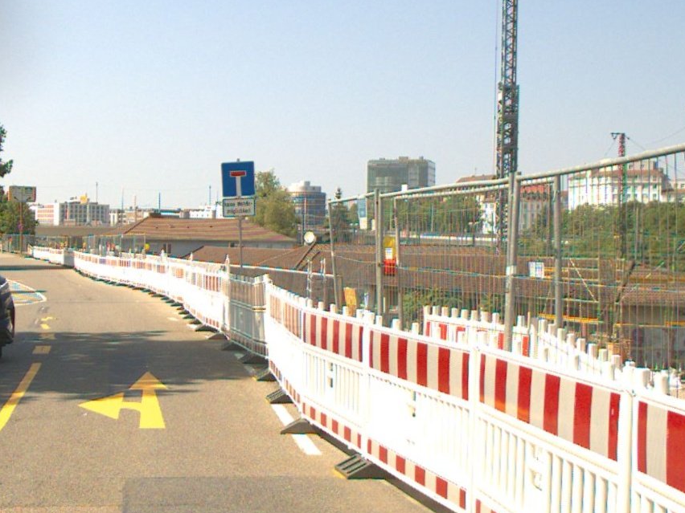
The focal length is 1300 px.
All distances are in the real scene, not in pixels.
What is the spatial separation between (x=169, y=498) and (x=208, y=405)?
4.74 meters

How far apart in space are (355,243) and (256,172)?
33.6 ft

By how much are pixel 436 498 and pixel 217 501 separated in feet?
4.54

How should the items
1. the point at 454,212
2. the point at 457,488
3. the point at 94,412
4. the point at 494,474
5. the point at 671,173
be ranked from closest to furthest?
the point at 671,173
the point at 494,474
the point at 457,488
the point at 454,212
the point at 94,412

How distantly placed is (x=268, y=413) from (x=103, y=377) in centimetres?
385

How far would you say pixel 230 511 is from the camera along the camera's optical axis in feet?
25.6

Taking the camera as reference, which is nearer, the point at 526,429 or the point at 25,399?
the point at 526,429

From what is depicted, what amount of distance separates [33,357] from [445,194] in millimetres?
9885

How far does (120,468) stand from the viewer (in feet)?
30.5

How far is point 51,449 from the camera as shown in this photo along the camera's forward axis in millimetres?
10120

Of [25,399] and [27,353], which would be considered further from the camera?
[27,353]

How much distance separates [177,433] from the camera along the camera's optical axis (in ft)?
36.5

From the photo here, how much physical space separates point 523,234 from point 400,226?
10.7 ft

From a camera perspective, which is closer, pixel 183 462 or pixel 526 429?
pixel 526 429

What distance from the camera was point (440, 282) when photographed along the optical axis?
9979mm

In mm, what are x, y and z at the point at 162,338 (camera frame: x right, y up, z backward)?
(-3061, -1332, -21937)

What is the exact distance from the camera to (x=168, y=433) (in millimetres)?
11080

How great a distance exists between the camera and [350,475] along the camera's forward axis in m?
9.12

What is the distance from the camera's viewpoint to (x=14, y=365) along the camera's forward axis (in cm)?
1715

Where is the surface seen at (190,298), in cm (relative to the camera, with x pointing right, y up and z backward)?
(-338, -89, -2881)

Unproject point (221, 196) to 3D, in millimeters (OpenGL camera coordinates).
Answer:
(-2137, 1014, -22892)

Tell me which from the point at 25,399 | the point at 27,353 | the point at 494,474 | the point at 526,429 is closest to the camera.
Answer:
the point at 526,429

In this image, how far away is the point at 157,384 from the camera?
1484cm
